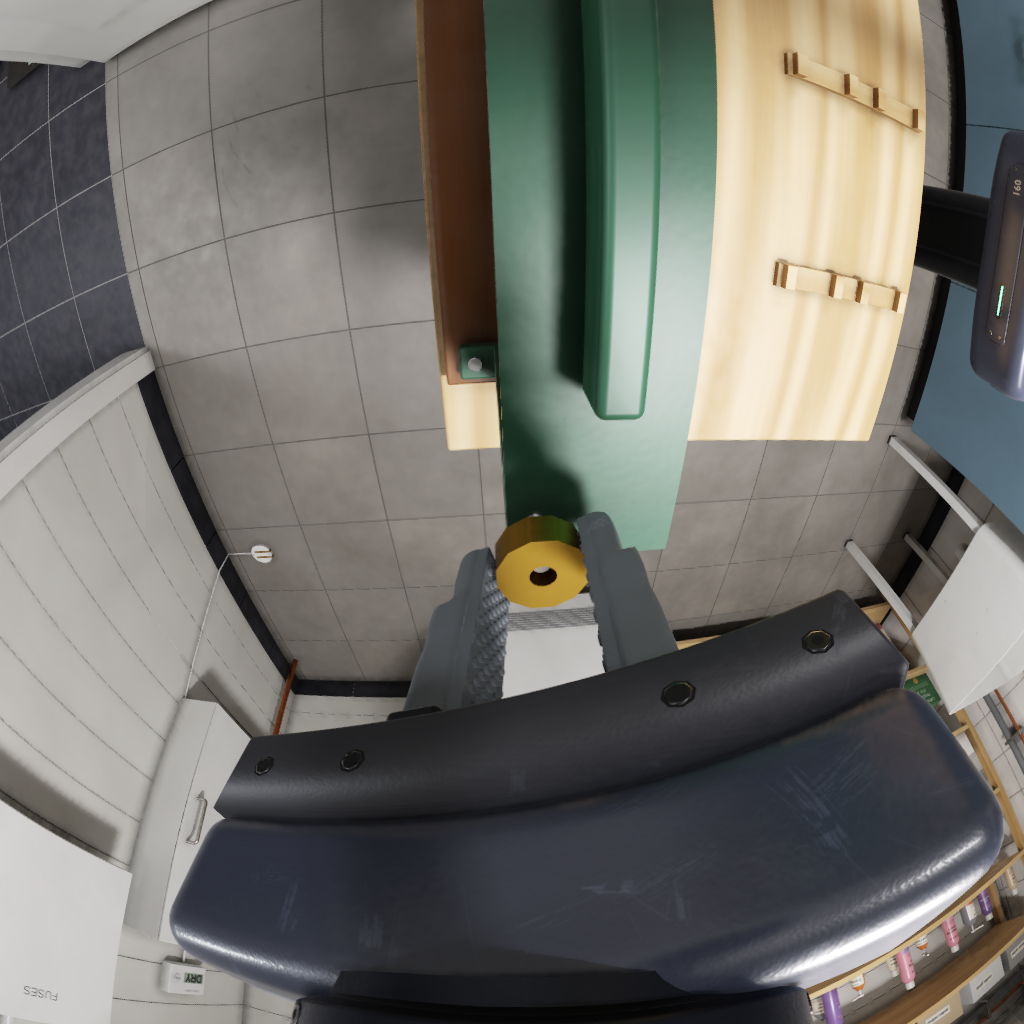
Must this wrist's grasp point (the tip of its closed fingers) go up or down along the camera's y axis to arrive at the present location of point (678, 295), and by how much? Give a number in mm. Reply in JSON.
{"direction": "up", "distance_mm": 77}

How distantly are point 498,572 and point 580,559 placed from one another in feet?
0.08

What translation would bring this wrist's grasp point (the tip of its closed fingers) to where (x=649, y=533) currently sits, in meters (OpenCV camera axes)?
(0.042, -0.007, 0.017)

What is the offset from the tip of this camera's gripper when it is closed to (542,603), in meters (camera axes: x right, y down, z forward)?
(0.000, 0.015, -0.003)

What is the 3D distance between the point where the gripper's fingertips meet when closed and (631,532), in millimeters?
39

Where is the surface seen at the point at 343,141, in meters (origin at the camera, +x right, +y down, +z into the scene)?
(-0.379, -0.834, 0.773)

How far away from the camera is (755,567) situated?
1.66 meters

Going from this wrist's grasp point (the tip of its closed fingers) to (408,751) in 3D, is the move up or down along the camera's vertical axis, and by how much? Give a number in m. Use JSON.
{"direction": "down", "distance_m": 0.021}

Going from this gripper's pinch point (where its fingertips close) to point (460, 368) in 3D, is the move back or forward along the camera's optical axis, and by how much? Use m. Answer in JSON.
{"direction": "forward", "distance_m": 0.155}

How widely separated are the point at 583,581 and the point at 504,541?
0.093ft

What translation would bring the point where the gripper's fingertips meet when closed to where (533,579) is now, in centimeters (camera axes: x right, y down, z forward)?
(-0.3, 0.6, -0.7)

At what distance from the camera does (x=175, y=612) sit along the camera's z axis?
3.709 ft

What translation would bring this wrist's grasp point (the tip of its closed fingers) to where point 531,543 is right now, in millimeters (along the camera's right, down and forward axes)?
(-4, -6, -19)

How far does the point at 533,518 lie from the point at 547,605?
0.03m

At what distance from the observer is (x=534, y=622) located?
4.894 feet

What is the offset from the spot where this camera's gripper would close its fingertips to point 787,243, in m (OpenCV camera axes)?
(0.206, -0.226, 0.125)

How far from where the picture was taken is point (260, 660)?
1.62 meters

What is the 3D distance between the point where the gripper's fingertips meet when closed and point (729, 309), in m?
0.29

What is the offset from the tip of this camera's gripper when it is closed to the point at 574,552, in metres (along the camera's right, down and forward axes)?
(0.009, -0.003, -0.016)

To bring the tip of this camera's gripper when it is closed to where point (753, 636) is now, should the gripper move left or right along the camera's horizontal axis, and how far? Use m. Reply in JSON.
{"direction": "right", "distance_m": 0.024}
